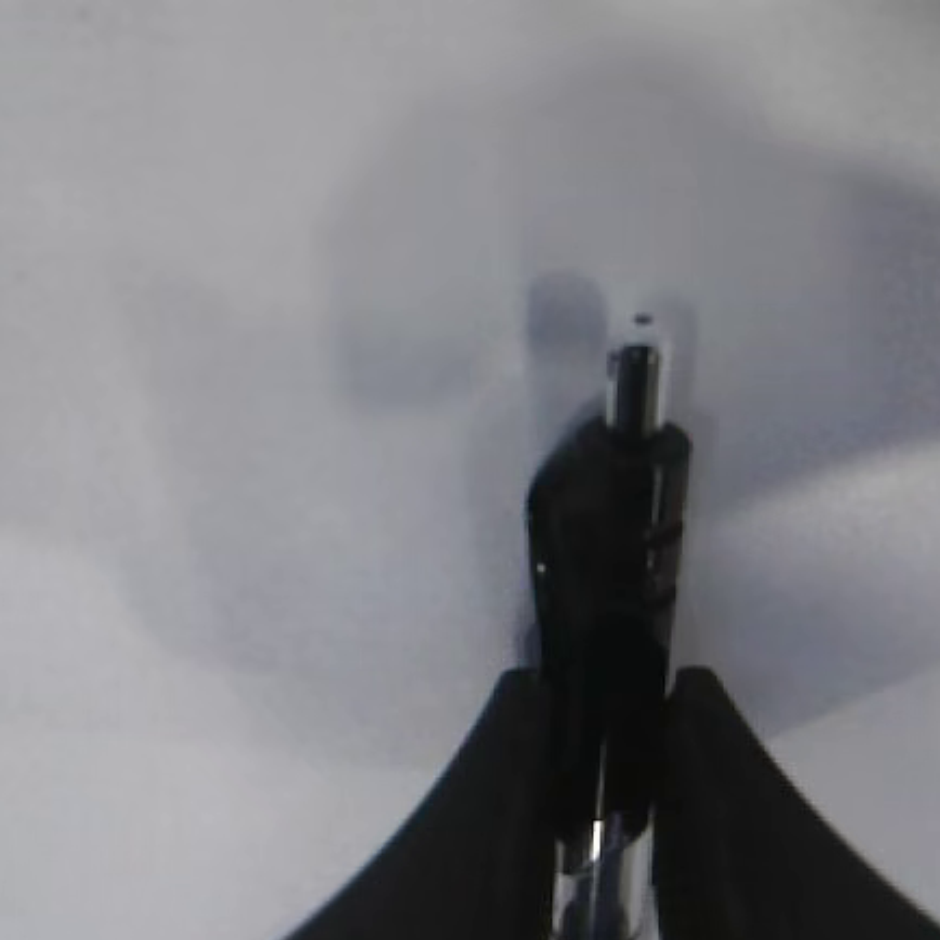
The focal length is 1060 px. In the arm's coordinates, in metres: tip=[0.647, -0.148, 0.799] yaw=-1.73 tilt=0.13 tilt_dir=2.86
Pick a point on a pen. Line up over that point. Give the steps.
Pen: at (614, 650)
Going straight down, the gripper lands at: (600, 701)
Error right in the picture ≈ 0.002 m
Error up in the picture ≈ 0.014 m
Picture right, in the arm's axes = (cos(yaw), sin(yaw)) = (cos(-1.73), sin(-1.73)) = (-0.159, -0.987)
Picture up, in the arm's axes = (-sin(yaw), cos(yaw)) = (0.987, -0.159)
Move = error right × picture right + error up × picture up = 0.002 × (-0.159, -0.987) + 0.014 × (0.987, -0.159) = (0.013, -0.004) m
New position = tip + move = (0.647, -0.148) + (0.013, -0.004) = (0.660, -0.152) m
Length of the move = √(0.013² + (-0.004)²) = 0.014 m
Lined up already (within 0.02 m)? 0.014 < 0.02, so yes
